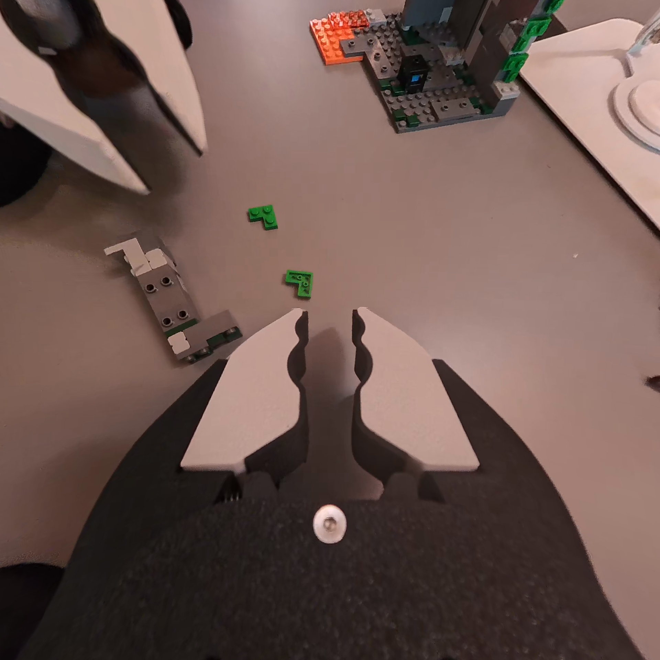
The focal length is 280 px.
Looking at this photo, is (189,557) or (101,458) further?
(101,458)

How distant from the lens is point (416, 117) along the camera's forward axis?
0.679 ft

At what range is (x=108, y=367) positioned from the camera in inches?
5.82

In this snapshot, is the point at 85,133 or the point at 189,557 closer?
the point at 189,557

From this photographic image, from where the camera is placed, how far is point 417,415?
0.075 metres

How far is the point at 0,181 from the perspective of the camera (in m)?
0.161

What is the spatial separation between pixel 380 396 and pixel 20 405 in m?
0.181

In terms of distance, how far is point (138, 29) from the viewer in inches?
4.01

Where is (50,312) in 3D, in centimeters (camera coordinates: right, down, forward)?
(-15.5, -1.0, 15.3)

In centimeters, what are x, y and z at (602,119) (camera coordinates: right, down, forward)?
(22.3, -17.2, 22.7)

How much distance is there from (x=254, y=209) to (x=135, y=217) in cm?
7.4

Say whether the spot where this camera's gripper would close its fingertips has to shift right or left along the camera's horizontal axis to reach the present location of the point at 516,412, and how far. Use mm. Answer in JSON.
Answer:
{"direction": "right", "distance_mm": 107}

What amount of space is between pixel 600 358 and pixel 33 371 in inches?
12.71

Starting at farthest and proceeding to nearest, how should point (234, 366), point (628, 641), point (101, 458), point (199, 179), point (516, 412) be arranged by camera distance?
point (199, 179), point (516, 412), point (101, 458), point (234, 366), point (628, 641)

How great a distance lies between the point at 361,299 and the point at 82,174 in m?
0.197

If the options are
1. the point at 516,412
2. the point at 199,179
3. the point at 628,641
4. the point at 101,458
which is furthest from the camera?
the point at 199,179

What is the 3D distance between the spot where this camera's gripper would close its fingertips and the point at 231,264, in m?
0.073

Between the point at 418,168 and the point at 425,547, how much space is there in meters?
0.226

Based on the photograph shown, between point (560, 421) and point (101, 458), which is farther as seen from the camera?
point (560, 421)

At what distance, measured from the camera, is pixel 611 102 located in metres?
0.233

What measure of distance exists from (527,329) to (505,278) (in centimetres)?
3.6

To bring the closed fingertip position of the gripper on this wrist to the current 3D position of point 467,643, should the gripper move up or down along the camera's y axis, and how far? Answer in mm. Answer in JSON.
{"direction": "down", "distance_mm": 51}

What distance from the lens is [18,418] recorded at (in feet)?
0.451

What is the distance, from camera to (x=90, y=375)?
14.6cm

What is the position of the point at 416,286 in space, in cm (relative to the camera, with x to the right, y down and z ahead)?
(5.5, -2.7, 17.6)

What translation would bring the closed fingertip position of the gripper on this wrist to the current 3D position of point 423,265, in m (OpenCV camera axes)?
(0.061, -0.033, 0.037)

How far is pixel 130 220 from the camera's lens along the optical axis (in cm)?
17.3
